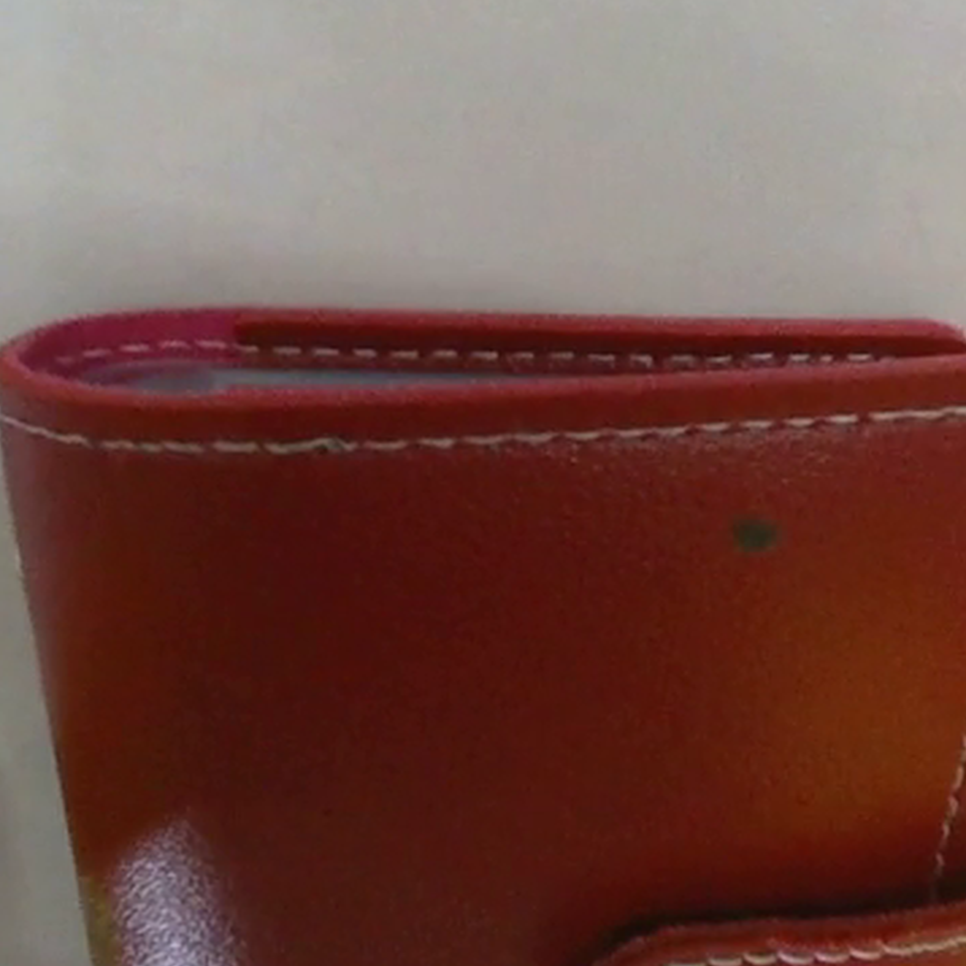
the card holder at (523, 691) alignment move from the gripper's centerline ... Right 0.2 cm; up 2.6 cm
